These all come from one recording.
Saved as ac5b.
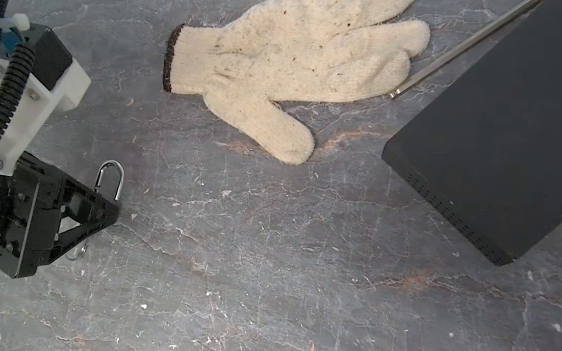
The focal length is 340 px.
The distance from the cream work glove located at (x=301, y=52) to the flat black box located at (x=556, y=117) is 0.177 m.
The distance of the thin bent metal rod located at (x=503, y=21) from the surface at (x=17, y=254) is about 0.372 m.
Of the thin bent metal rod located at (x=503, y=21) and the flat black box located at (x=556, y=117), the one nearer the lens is the flat black box.
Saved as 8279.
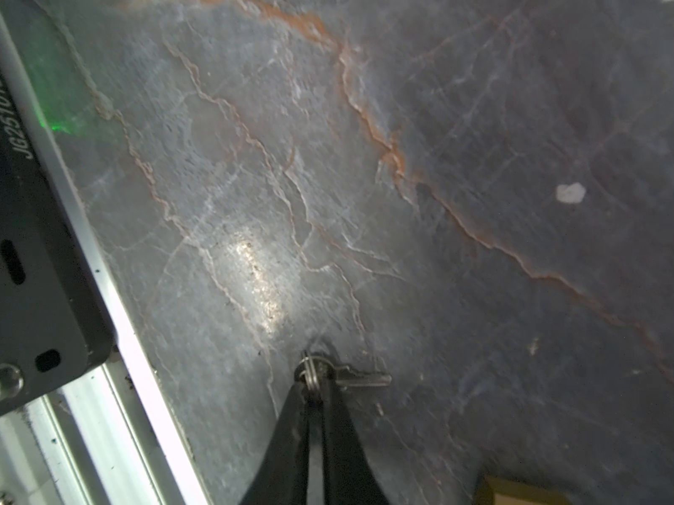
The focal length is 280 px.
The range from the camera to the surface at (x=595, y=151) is 0.091 m.
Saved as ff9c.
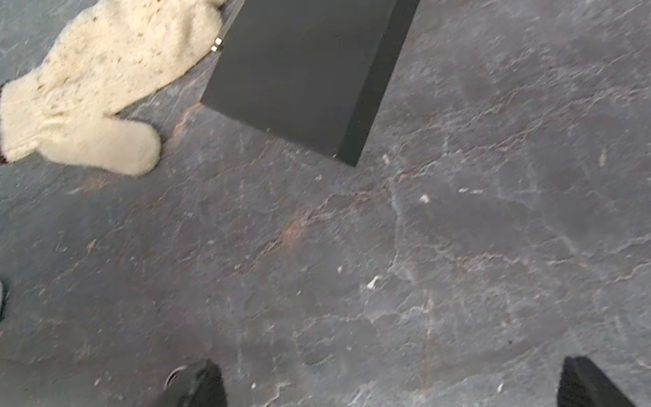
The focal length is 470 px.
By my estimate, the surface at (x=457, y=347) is 0.220 m from the camera.
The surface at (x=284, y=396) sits 0.258 m from the camera.
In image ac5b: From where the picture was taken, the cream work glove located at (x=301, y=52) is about 0.312 m away.
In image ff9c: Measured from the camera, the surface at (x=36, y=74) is 0.389 m away.
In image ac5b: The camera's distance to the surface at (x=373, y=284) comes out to 0.248 m.
